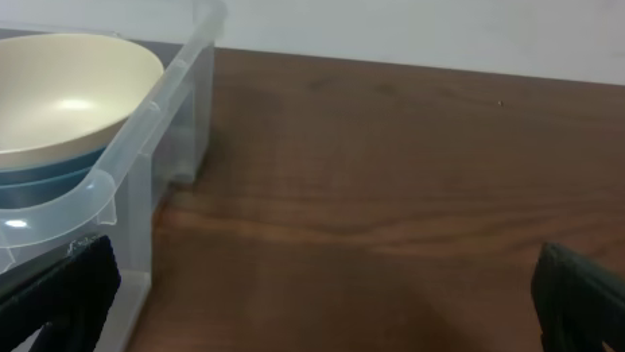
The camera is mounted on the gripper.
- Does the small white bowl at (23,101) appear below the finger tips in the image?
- no
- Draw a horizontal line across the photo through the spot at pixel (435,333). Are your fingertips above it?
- yes
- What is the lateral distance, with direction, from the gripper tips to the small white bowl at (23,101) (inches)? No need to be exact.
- left 9 inches
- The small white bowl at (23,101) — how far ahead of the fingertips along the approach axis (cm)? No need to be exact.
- 25 centimeters
